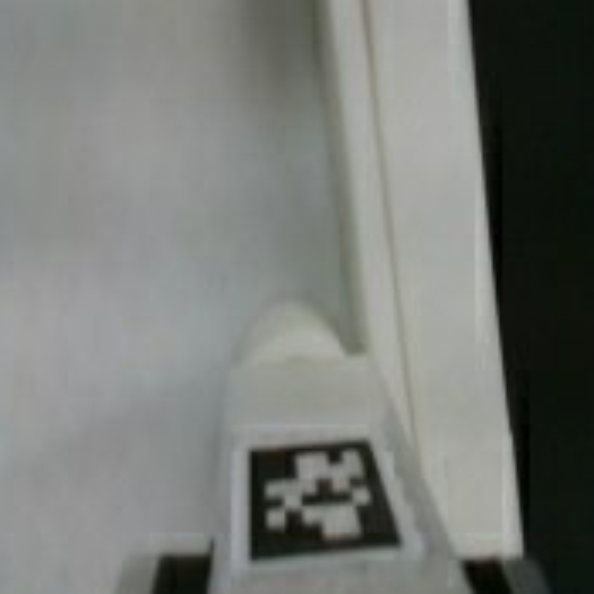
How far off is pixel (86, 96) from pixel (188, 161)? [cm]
2.6 centimeters
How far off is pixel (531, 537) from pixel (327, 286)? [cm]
7.2 centimeters
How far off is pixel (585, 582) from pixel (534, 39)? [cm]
8.8 centimeters
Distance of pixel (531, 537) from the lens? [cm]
15.3 centimeters
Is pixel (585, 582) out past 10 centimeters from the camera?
yes
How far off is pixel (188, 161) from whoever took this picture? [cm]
13.7 centimeters
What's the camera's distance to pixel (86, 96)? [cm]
13.4 centimeters
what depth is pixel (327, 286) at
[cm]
14.2 centimeters
